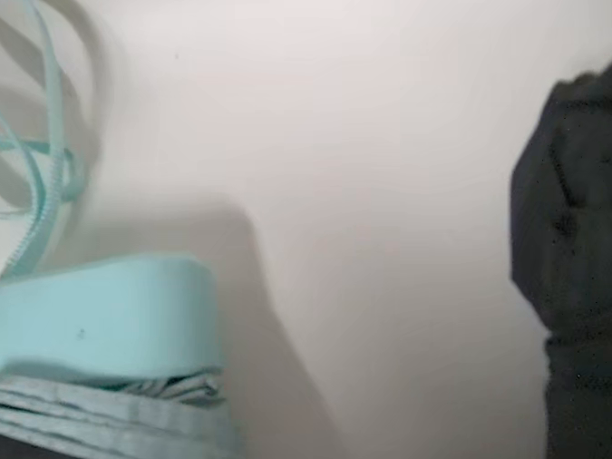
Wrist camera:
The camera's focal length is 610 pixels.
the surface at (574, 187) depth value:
11 cm
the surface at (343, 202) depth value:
14 cm
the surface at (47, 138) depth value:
15 cm
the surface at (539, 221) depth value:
11 cm
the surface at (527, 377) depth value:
13 cm
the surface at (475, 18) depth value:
15 cm
